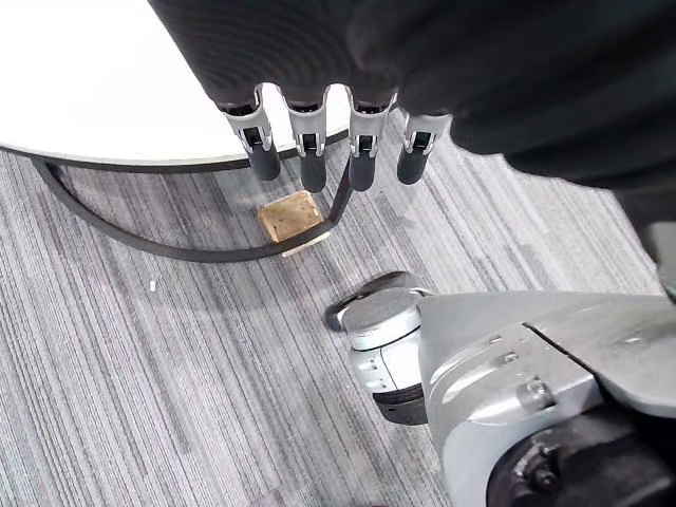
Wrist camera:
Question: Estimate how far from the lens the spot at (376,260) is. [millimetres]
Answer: Roughly 614 mm

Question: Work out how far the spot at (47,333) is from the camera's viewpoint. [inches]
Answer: Roughly 20.1 in

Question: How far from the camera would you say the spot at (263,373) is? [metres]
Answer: Roughly 0.545 m

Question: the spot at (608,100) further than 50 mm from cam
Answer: Yep

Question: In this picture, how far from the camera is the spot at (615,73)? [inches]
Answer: Roughly 2.8 in

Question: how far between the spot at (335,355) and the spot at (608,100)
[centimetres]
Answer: Roughly 54.1 cm

